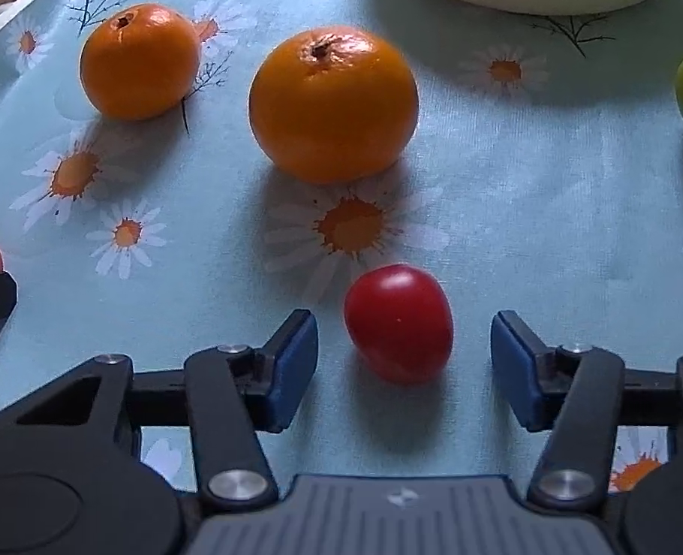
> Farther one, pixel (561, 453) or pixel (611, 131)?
Pixel (611, 131).
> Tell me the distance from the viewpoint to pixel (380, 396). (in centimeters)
Approximately 16.5 centimeters.
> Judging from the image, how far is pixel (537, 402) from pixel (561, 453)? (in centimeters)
Approximately 3.3 centimeters.
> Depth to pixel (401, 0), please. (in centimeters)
Approximately 26.0 centimeters.
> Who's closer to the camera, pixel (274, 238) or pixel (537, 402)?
Pixel (537, 402).
